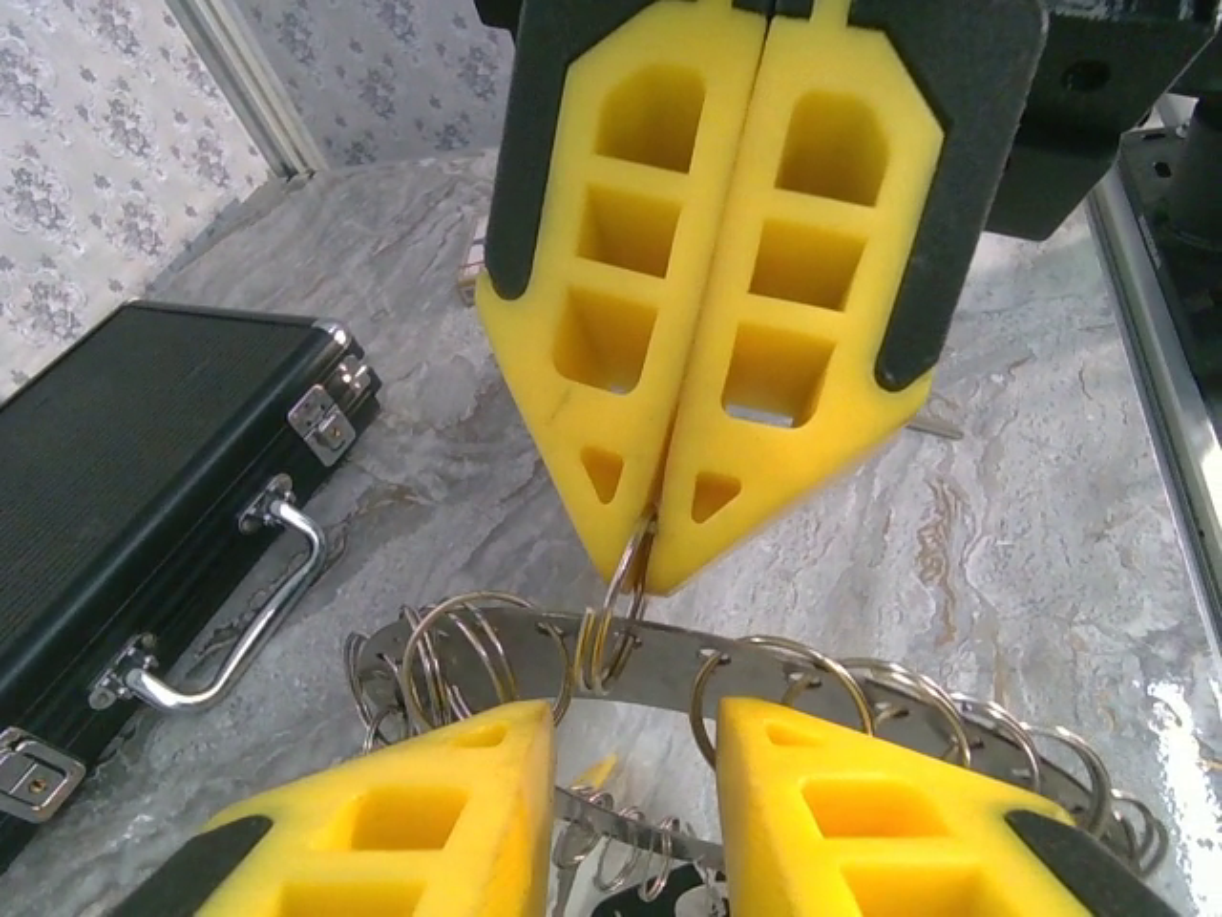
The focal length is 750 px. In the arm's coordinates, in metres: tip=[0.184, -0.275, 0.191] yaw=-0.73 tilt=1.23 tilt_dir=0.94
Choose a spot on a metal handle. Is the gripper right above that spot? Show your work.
Metal handle: pixel (254, 637)
Going straight down, the gripper lands: below the image
Offset right in the image ≈ -0.224 m
Offset up in the image ≈ 0.141 m
Image right, in the arm's axes = (cos(yaw), sin(yaw)) = (cos(-0.73), sin(-0.73)) = (0.745, -0.667)
Image up, in the arm's axes = (-sin(yaw), cos(yaw)) = (0.667, 0.745)
Move = offset right · image right + offset up · image up = -0.224 · (0.745, -0.667) + 0.141 · (0.667, 0.745) = (-0.073, 0.254) m
New position = tip + move = (0.184, -0.275) + (-0.073, 0.254) = (0.111, -0.021) m
Length of the move = √((-0.073)² + 0.254²) = 0.264 m
Lined up (within 0.02 m)? 0.264 ≥ 0.02, so no
